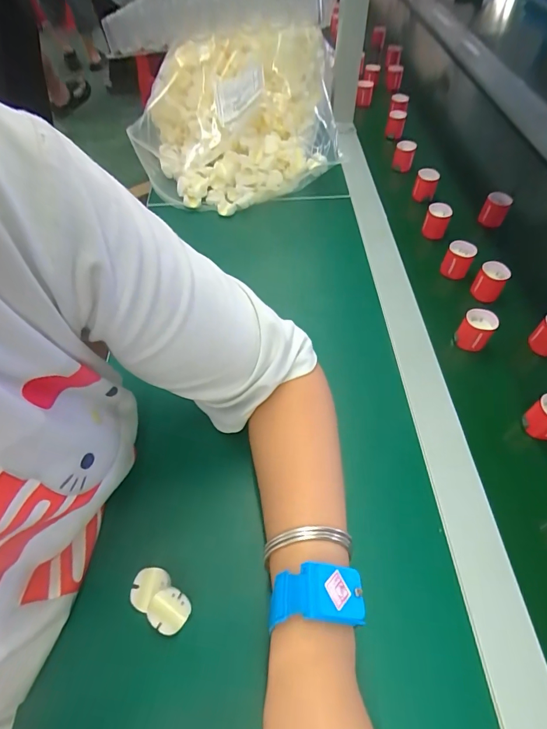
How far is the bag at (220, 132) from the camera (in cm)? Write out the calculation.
Edges: (126, 131), (337, 131)
Physical size ≈ 30.5 cm
Apparent size = 337 - 126 = 211 px
Focal length ≈ 400 px
Depth = focal length · physical size / apparent size = 400 · 30.5 / 211 = 57.8 cm
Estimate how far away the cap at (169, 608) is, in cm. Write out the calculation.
Edges: (183, 593), (154, 629)
Physical size ≈ 3.1 cm
Apparent size = √((183 - 154)² + (629 - 593)²) = 46 px
Depth = focal length · physical size / apparent size = 400 · 3.1 / 46 = 27.0 cm
